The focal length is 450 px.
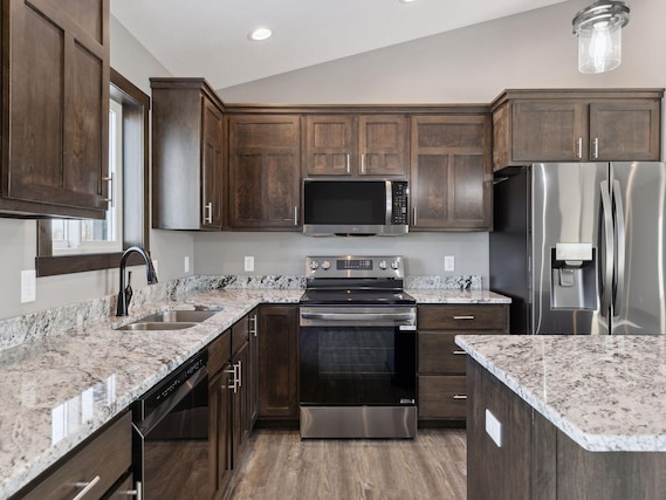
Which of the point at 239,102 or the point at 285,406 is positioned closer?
the point at 285,406

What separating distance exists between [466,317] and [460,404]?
23.1 inches

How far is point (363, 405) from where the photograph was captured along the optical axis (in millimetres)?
2922

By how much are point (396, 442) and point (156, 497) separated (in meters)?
1.96

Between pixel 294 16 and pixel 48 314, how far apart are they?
2163mm

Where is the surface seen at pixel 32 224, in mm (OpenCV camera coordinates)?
(-1159, -99, 1700)

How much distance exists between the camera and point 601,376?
1.16m

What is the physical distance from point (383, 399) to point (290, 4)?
2.50m

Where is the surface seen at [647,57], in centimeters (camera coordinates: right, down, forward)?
(222, -135, 319)

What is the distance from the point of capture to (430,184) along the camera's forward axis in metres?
3.31

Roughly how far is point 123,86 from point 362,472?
2.51 m

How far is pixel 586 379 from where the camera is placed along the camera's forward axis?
1.12m

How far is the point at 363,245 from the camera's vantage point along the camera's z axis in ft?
11.8

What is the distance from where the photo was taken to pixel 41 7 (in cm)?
122

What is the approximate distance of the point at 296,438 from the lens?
2944 millimetres

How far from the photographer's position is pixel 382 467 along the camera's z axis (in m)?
2.57

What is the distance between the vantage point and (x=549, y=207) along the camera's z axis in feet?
9.17

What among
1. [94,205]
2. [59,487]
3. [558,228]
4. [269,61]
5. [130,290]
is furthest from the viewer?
[269,61]

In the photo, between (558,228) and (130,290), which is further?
(558,228)

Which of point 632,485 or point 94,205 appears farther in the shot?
point 94,205

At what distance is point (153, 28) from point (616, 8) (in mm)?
2241

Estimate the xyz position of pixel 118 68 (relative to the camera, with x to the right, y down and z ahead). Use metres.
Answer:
(-1.15, -0.97, 2.37)

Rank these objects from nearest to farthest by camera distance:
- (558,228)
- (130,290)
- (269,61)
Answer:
1. (130,290)
2. (558,228)
3. (269,61)
